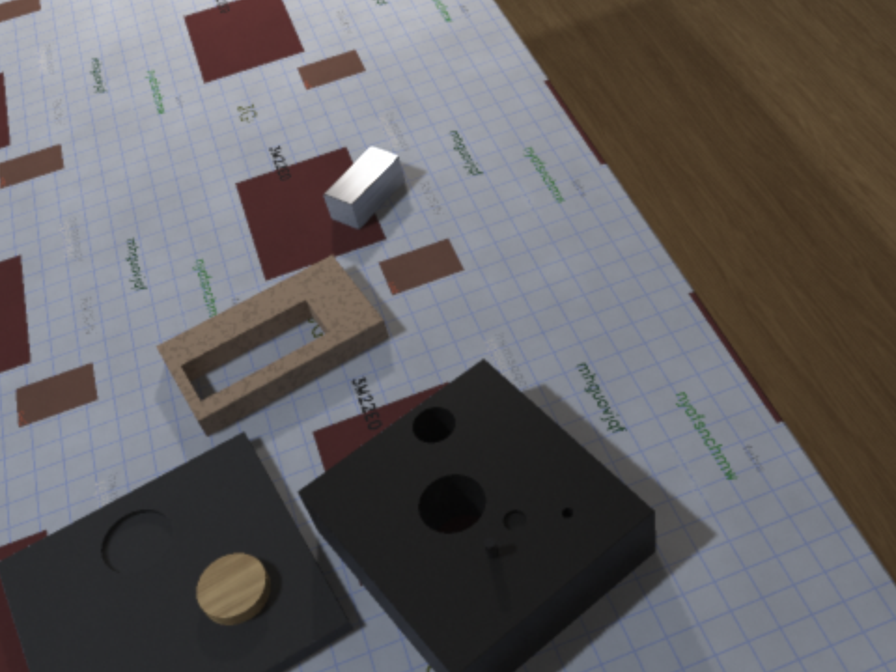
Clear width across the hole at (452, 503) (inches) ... 1.4
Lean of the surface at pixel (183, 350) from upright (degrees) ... 89
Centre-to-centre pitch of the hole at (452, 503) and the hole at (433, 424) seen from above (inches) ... 2.0
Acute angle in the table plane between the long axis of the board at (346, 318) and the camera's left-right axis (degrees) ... 30
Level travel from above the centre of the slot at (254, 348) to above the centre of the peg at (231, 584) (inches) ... 6.5
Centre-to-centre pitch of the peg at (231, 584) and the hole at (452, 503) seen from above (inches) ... 4.9
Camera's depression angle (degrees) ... 49
